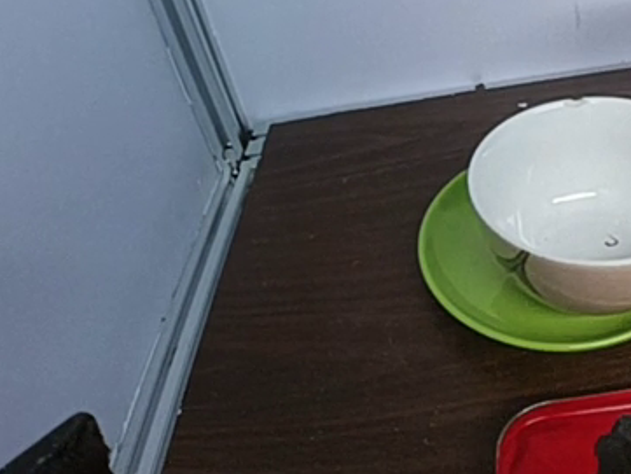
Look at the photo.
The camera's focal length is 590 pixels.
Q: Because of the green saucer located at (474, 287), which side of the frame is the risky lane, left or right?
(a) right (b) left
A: (a) right
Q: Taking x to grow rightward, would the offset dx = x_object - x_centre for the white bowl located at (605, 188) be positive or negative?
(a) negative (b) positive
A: (b) positive
